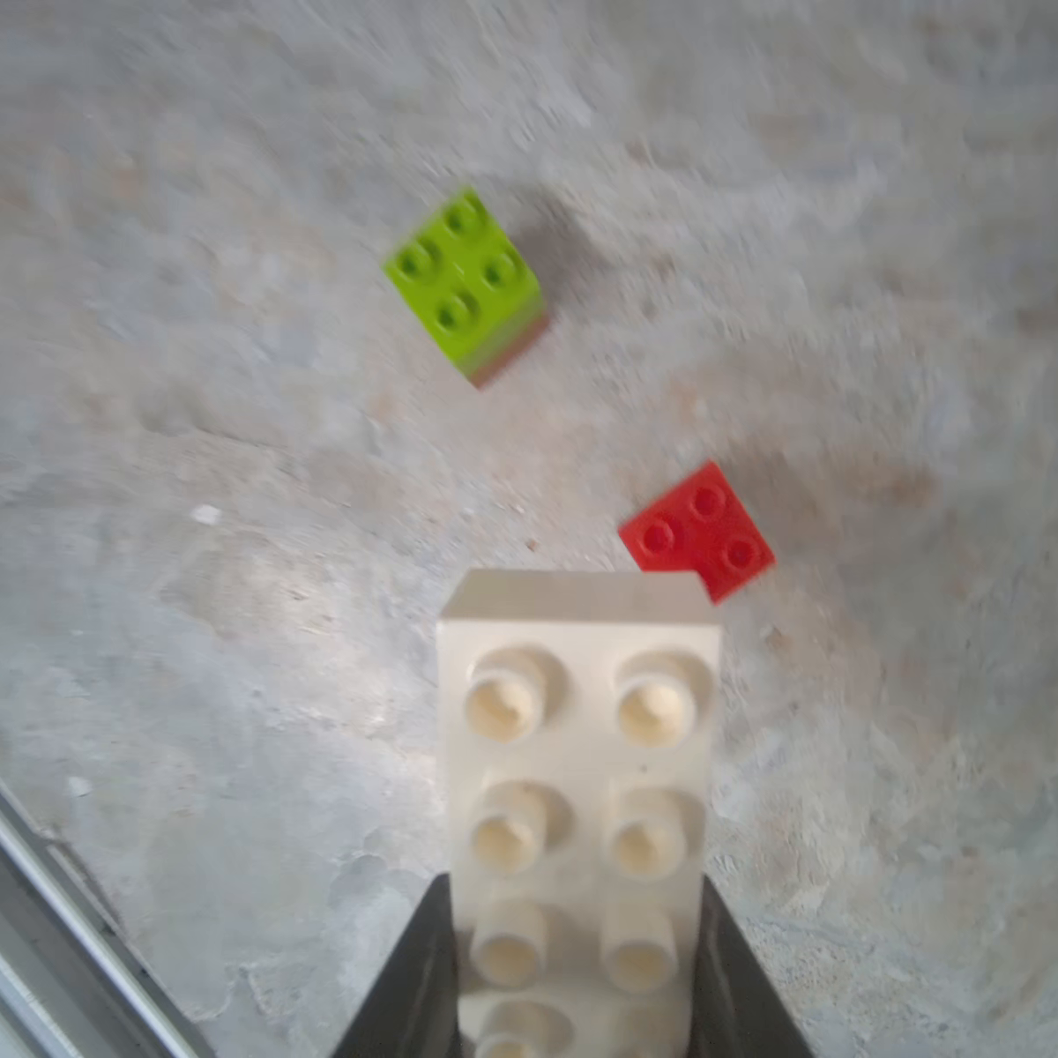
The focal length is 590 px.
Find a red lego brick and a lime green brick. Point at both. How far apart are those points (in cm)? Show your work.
Red lego brick: at (693, 531), depth ~ 16.0 cm
Lime green brick: at (464, 280), depth ~ 16.0 cm
Gap across the image ~ 8.8 cm
Depth gap = 16.0 - 16.0 = 0.0 cm
Straight-line distance = sqrt(gap across the image**2 + depth gap**2) = sqrt(8.8**2 + 0.0**2) = 8.8 cm
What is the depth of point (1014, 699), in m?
0.195
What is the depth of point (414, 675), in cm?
20.9
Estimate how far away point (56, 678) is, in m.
0.220
